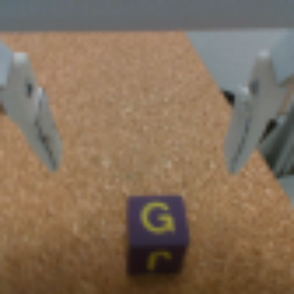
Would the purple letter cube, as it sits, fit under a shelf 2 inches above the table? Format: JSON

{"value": true}

